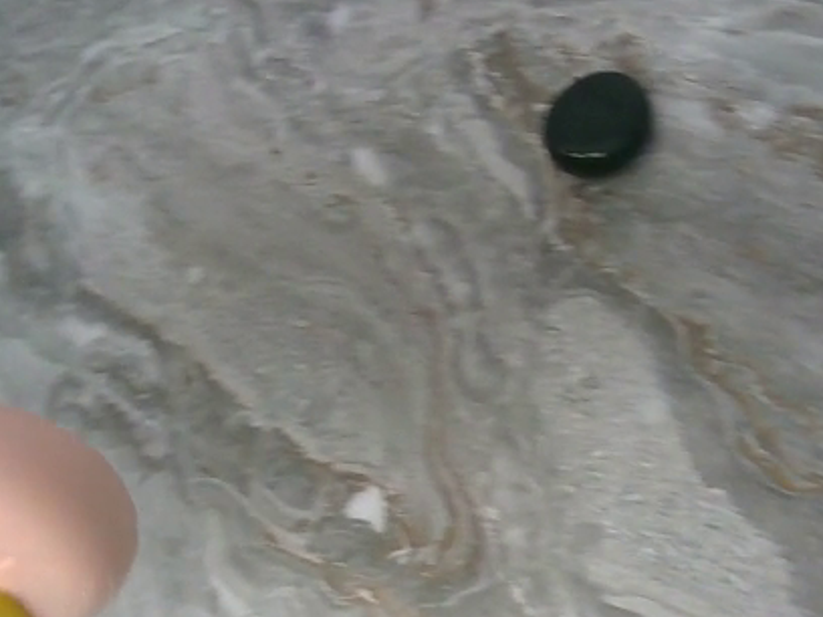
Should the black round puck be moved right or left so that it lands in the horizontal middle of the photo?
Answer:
left
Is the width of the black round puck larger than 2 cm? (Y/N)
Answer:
Y
